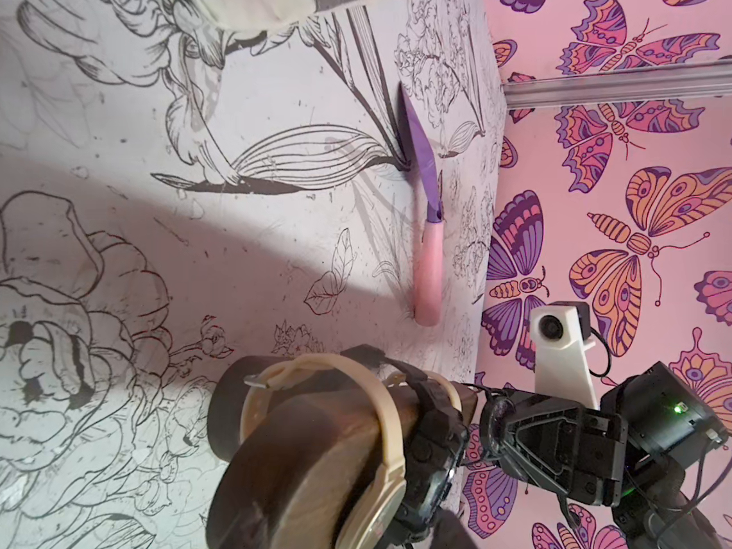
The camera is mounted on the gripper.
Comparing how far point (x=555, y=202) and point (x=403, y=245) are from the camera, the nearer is point (x=403, y=245).
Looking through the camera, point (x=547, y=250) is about 811 mm away.
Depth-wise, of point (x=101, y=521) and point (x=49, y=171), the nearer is point (x=49, y=171).
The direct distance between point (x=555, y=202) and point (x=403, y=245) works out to 532 mm.
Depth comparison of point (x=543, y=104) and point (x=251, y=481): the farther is point (x=543, y=104).
